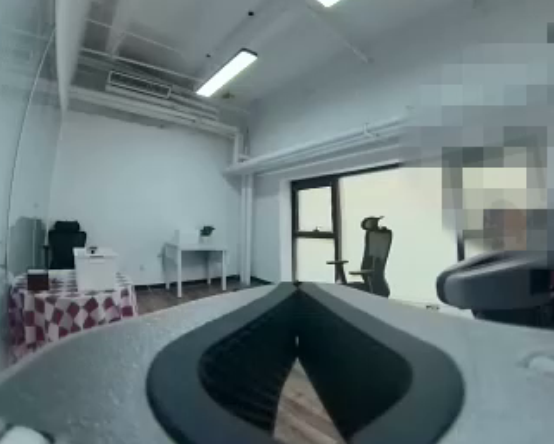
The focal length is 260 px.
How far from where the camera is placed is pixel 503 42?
1.591 metres

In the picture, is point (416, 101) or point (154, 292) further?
point (154, 292)

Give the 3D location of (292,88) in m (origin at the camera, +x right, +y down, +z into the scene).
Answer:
(0.232, -2.146, 3.840)

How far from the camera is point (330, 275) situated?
396.4 cm

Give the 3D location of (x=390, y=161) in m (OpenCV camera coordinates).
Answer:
(1.443, -0.725, 3.040)

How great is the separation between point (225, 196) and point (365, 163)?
273.1 centimetres

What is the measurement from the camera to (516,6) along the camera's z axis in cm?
136.9

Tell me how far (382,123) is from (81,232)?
4047 mm

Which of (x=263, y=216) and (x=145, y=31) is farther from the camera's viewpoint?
(x=263, y=216)

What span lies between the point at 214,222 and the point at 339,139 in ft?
9.562

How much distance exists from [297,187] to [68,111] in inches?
151.53

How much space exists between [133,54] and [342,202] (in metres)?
3.815

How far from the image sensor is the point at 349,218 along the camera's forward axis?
3.719m

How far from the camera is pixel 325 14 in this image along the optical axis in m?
2.268

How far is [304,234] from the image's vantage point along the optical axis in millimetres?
4338

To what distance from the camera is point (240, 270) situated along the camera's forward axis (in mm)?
5015

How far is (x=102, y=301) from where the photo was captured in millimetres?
1412

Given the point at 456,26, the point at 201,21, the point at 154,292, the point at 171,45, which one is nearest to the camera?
the point at 456,26

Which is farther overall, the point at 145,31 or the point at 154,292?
the point at 154,292

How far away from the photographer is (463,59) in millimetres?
1907

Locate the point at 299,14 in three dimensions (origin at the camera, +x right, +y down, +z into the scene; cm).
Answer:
(20.3, -211.8, 212.8)

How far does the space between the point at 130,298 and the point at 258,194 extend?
3.376 meters

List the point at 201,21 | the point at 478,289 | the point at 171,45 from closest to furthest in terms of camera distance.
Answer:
the point at 478,289
the point at 201,21
the point at 171,45
